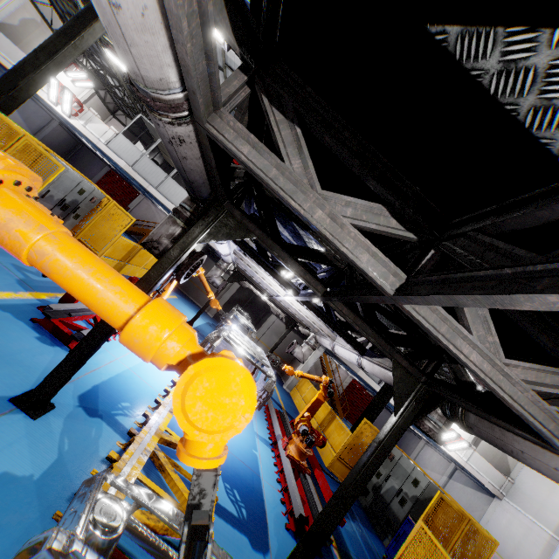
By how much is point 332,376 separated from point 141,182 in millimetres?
23316

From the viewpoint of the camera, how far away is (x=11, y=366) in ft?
12.0

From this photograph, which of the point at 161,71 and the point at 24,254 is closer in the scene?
the point at 24,254

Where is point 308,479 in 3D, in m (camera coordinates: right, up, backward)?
(0.71, -4.85, -6.80)

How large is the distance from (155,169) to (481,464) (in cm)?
2952

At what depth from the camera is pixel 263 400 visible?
579cm

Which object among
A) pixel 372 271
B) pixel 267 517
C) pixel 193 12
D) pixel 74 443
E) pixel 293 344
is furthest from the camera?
pixel 293 344

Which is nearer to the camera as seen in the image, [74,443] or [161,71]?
[161,71]

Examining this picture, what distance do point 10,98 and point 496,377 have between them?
10835 millimetres

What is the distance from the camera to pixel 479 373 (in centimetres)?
221

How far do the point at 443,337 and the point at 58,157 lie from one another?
1034 cm

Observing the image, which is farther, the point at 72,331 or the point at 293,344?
the point at 293,344

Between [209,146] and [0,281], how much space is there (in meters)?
5.36

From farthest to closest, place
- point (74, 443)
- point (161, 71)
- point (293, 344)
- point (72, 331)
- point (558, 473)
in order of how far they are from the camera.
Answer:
1. point (293, 344)
2. point (72, 331)
3. point (74, 443)
4. point (558, 473)
5. point (161, 71)

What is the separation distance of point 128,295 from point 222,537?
4.57 m

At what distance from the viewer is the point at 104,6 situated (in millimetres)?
1316

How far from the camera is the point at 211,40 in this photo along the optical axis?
151cm

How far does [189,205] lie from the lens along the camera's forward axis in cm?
416

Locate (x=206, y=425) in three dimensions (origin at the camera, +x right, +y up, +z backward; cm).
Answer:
(-21, -41, -79)

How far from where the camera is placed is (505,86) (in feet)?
4.38

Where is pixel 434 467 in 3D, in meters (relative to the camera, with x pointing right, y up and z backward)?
(13.87, -16.84, -25.00)

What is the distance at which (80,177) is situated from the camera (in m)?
8.18

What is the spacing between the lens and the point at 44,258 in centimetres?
83
